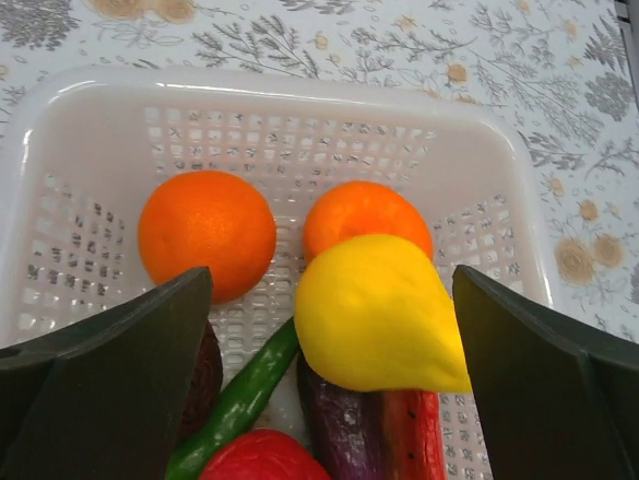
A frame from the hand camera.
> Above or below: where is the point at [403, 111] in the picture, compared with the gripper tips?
above
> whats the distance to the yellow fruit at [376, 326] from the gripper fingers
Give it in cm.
approx. 4.4 centimetres
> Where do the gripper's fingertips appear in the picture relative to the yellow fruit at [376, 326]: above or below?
above
